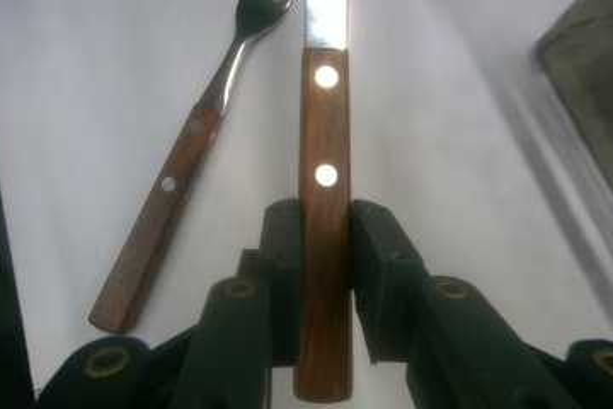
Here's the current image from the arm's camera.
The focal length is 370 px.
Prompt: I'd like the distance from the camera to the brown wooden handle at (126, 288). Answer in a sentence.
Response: Measured from the camera, the brown wooden handle at (126, 288) is 0.142 metres away.

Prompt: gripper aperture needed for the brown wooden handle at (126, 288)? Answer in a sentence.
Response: The real width of the brown wooden handle at (126, 288) is roughly 0.014 metres.

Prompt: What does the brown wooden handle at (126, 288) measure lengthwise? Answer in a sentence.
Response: The longest side of the brown wooden handle at (126, 288) is approximately 0.096 metres.

